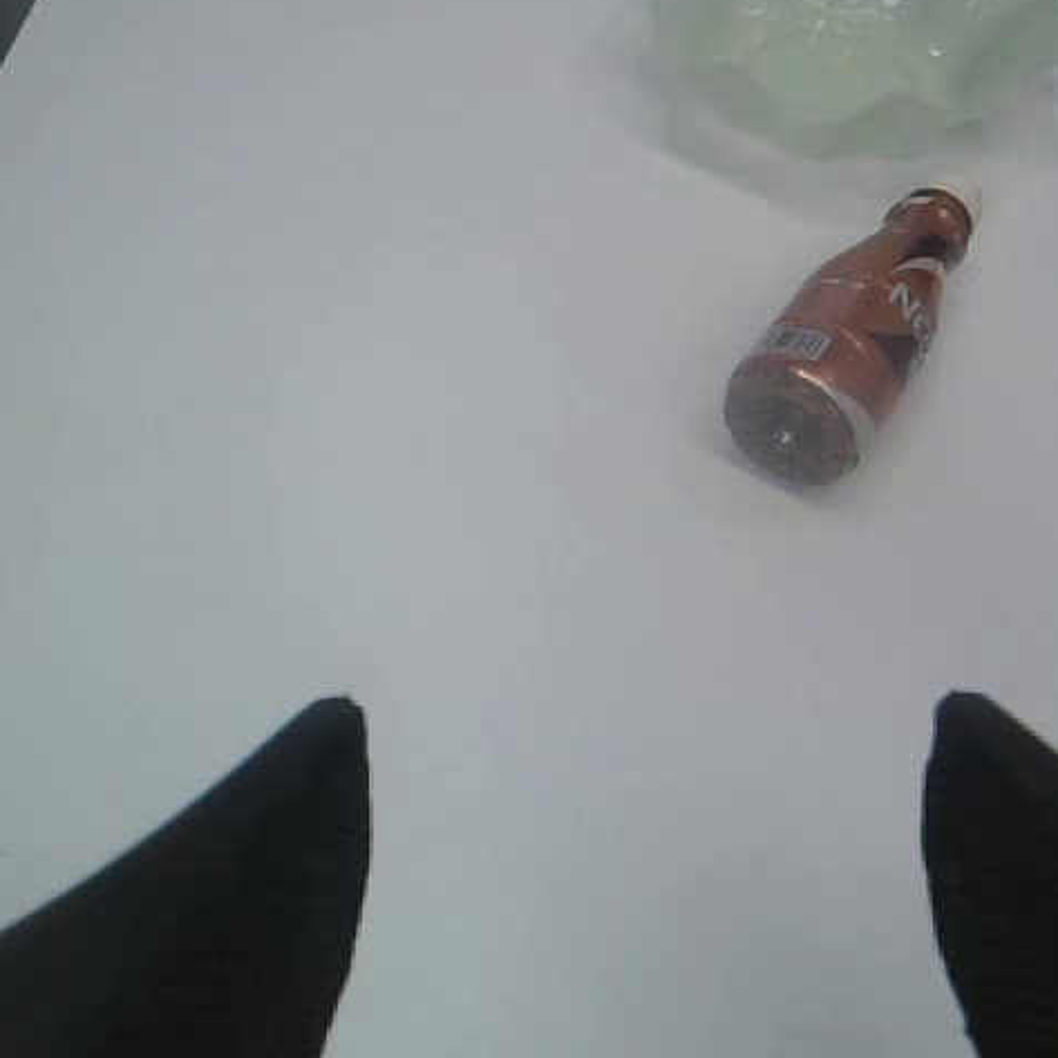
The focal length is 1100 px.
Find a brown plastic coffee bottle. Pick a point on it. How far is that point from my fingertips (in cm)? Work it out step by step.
Where the fingertips would meet: at (646, 774), depth ≈ 12.0 cm
Brown plastic coffee bottle: at (826, 374), depth ≈ 38.4 cm
Forward = object depth - fingertip depth = 38.4 - 12.0 = 26.4 cm
Right of the fingertips ≈ 6.8 cm
Down from the fingertips ≈ -7.0 cm
Distance = √(forward² + right² + down²) = √(26.4² + 6.8² + (-7.0)²) = 28.1 cm
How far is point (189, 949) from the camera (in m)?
0.076
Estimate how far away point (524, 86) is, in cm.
57.6
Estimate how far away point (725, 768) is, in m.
0.354
